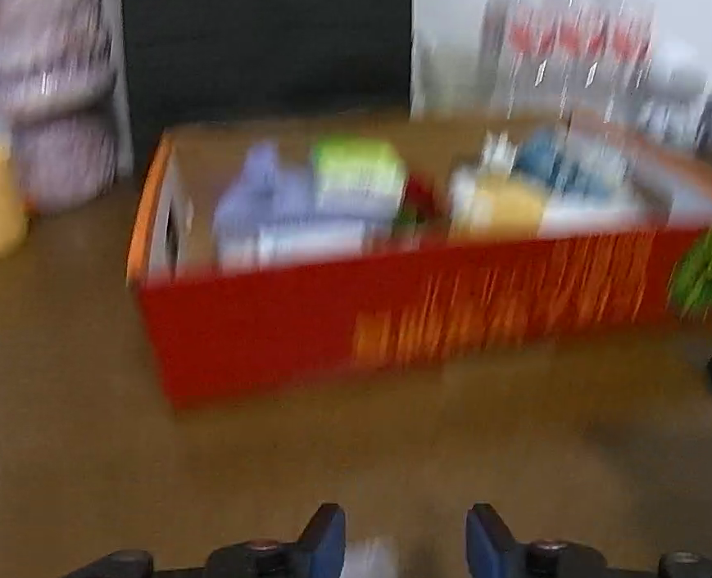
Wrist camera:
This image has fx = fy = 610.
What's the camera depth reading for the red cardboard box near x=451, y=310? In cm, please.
26.9
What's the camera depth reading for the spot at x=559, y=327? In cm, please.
29.0
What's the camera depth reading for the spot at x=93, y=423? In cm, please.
26.2
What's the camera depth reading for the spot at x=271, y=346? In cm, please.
25.6
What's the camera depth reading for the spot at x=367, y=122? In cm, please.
44.6
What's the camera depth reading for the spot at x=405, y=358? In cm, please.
27.7
